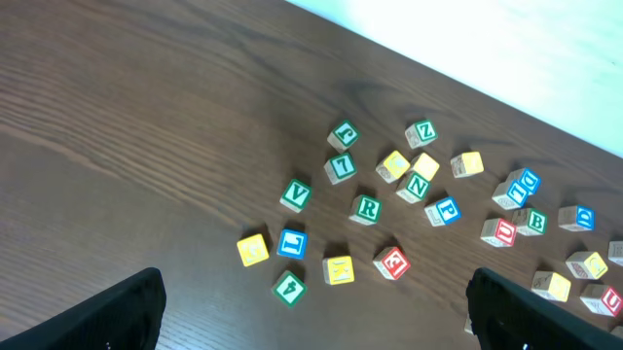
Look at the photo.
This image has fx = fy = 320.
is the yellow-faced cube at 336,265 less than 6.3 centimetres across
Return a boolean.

True

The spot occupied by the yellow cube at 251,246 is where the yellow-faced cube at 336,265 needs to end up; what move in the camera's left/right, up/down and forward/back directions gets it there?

Left: 10.0 centimetres; up: 2.6 centimetres; back: 1.3 centimetres.

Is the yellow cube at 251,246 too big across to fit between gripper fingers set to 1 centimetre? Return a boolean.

True

